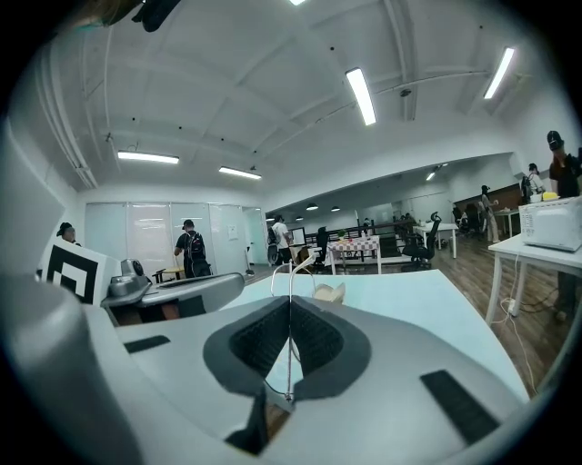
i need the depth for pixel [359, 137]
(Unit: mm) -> 2906
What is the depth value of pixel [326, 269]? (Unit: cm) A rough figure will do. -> 340
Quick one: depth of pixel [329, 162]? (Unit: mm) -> 3504
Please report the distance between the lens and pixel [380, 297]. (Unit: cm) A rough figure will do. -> 51
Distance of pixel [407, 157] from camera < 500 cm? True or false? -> true
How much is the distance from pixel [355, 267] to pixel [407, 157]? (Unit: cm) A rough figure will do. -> 290
